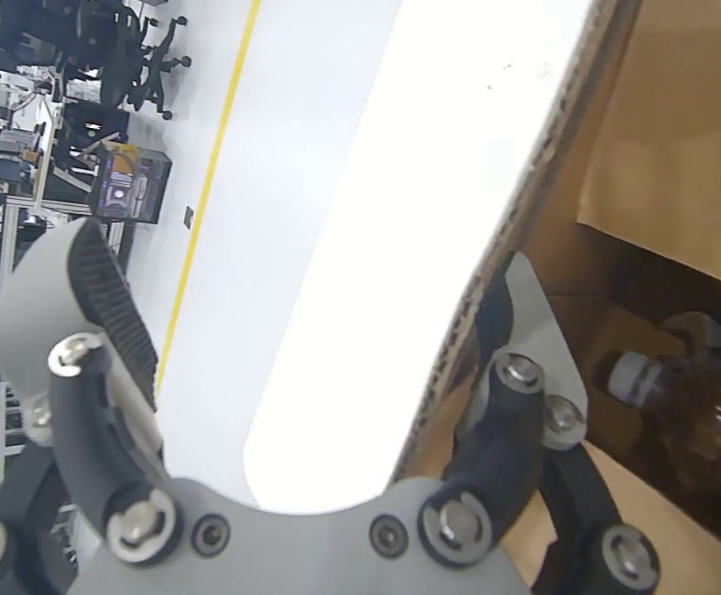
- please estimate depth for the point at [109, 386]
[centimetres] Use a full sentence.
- The point at [109, 386] lies at roughly 7.5 cm from the camera.
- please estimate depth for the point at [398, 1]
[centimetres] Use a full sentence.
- The point at [398, 1] lies at roughly 120.8 cm from the camera.
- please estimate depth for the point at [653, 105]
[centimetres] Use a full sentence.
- The point at [653, 105] lies at roughly 15.6 cm from the camera.
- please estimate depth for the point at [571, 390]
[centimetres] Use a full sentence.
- The point at [571, 390] lies at roughly 9.3 cm from the camera.
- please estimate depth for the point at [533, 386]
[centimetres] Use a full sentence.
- The point at [533, 386] lies at roughly 8.8 cm from the camera.
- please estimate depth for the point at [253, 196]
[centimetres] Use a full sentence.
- The point at [253, 196] lies at roughly 179.5 cm from the camera.
